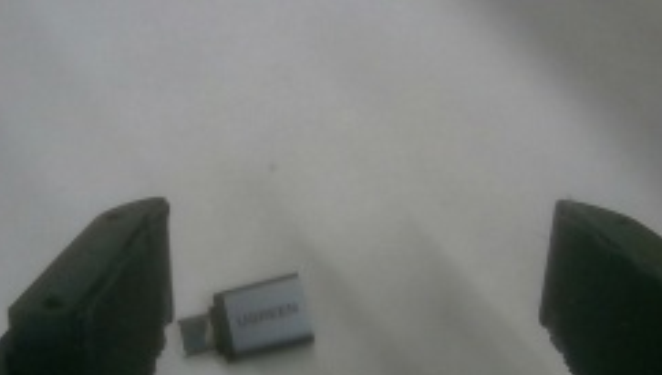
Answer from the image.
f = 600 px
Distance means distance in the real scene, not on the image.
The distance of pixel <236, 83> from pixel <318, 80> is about 2.0 cm.
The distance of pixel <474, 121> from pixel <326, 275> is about 5.1 cm.
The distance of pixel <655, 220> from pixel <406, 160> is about 5.7 cm.
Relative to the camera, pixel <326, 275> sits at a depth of 13.0 cm.
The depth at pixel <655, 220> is 13.7 cm.
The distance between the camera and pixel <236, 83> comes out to 14.5 cm.
